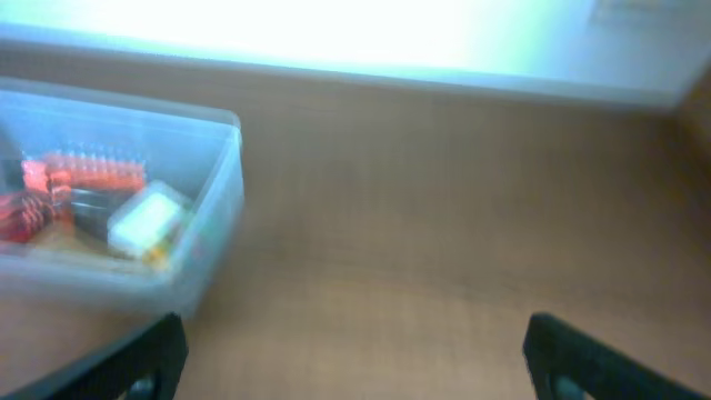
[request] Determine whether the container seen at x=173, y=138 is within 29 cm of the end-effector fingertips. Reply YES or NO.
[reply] NO
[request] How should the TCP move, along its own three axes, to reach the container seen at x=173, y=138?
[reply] 19.8 cm to the left, then 3.2 cm down, then 31.4 cm forward
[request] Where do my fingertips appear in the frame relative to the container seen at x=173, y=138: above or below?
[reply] below
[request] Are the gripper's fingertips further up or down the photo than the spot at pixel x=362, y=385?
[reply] up
